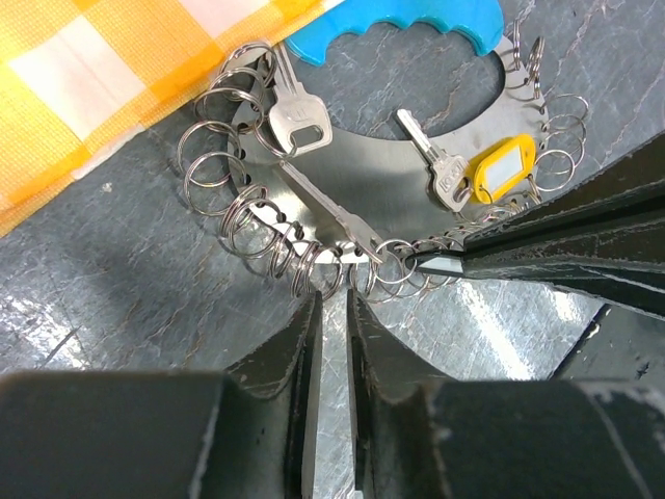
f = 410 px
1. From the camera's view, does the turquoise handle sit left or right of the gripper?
right
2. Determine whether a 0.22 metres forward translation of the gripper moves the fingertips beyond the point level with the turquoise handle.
Yes.
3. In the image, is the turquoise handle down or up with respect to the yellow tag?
up
